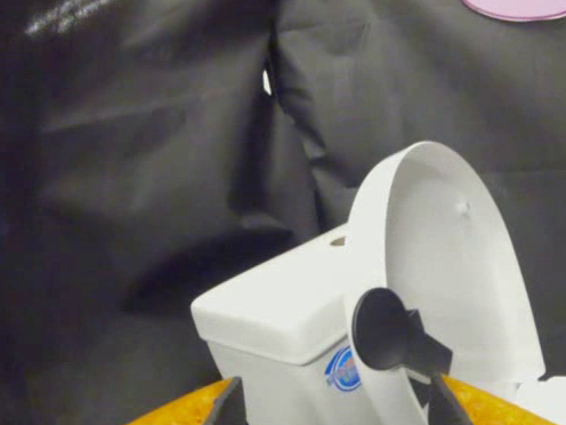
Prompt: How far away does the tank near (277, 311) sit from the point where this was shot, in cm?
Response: 22

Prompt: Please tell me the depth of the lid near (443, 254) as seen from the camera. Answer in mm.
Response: 377

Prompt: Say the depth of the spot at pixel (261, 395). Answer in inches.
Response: 10

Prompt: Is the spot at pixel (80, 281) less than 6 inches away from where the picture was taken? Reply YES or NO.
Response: NO

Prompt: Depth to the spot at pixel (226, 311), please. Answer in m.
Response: 0.25

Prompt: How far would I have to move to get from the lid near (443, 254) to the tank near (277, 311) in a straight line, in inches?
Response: 9

